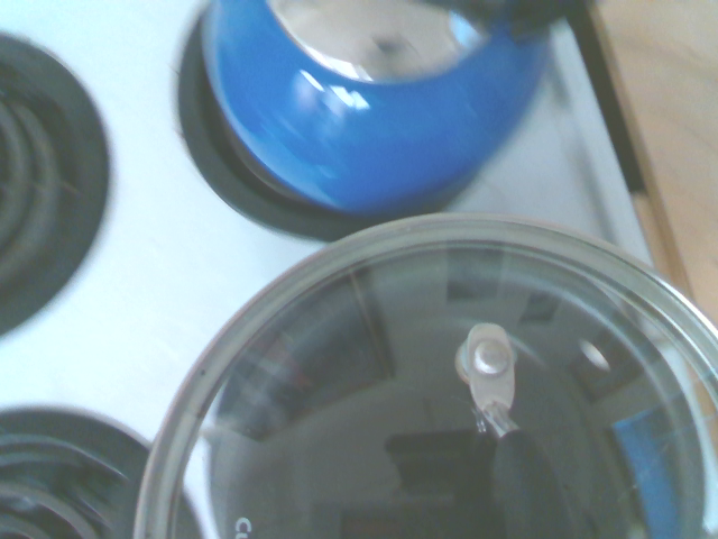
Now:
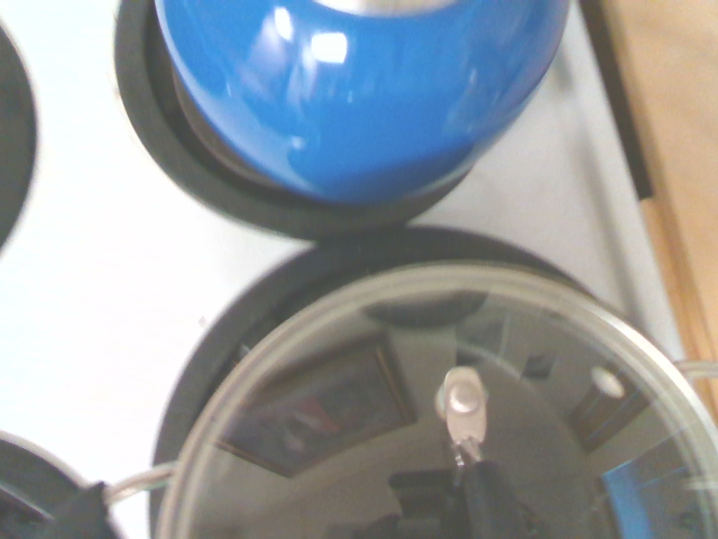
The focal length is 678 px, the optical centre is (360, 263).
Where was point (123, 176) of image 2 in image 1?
[181, 196]
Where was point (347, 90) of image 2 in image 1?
[364, 134]
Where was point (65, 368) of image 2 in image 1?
[140, 359]
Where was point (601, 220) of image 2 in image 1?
[596, 220]
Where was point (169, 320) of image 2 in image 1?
[224, 317]
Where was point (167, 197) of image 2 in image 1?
[218, 212]
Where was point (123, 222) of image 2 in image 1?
[183, 236]
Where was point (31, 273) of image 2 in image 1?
[109, 280]
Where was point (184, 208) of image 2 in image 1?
[233, 221]
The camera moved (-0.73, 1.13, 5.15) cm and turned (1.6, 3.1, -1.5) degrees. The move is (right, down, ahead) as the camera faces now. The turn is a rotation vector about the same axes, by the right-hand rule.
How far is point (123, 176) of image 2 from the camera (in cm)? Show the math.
In image 1: (181, 196)
Lens distortion: small
With the camera's turn undone = (181, 196) rotated by (-1.6, -3.1, 1.5) degrees = (143, 209)
Shift in y = 209 - 176 = 33 px
Pixels from centre = 209 - 263 = -54 px
Depth = (focal length · move down - pixels from centre · move ahead) / shift = (678 · 1.13 - (-54) · 5.15) / 33 = (766.14 - (-278.1)) / 33 = 1044.24 / 33 = 31.6 cm
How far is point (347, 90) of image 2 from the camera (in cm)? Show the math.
In image 1: (364, 134)
Lens distortion: small
With the camera's turn undone = (364, 134) rotated by (-1.6, -3.1, 1.5) degrees = (330, 153)
Shift in y = 153 - 90 = 63 px
Pixels from centre = 153 - 263 = -110 px
Depth = (focal length · move down - pixels from centre · move ahead) / shift = (678 · 1.13 - (-110) · 5.15) / 63 = (766.14 - (-566.5)) / 63 = 1332.64 / 63 = 21.2 cm
